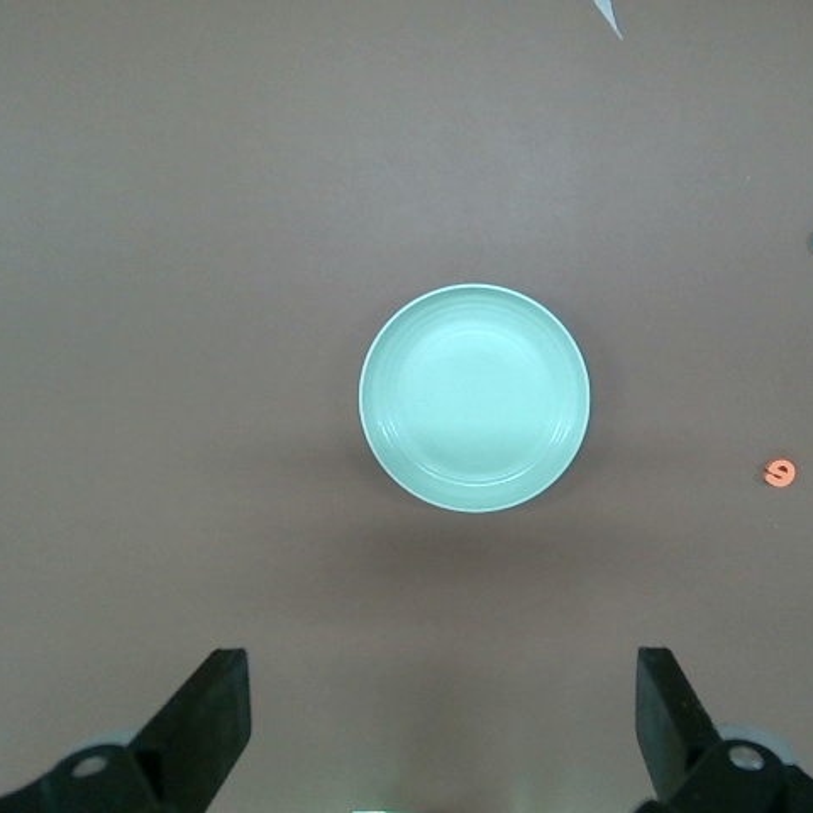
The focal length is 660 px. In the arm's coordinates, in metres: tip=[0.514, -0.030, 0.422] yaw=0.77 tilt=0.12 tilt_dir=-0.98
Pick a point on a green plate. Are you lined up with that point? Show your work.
Green plate: at (475, 385)
Spot straight below the gripper: (485, 384)
Error right in the picture ≈ -0.008 m
Error up in the picture ≈ -0.001 m
Picture right, in the arm's axes = (cos(yaw), sin(yaw)) = (cos(0.77), sin(0.77)) = (0.718, 0.696)
Picture up, in the arm's axes = (-sin(yaw), cos(yaw)) = (-0.696, 0.718)
Move = error right × picture right + error up × picture up = -0.008 × (0.718, 0.696) + (-0.001) × (-0.696, 0.718) = (-0.005, -0.006) m
Target = tip + move = (0.514, -0.030) + (-0.005, -0.006) = (0.509, -0.036) m
Length of the move = √((-0.005)² + (-0.006)²) = 0.008 m
Lined up (within 0.02 m)? 0.008 < 0.02, so yes
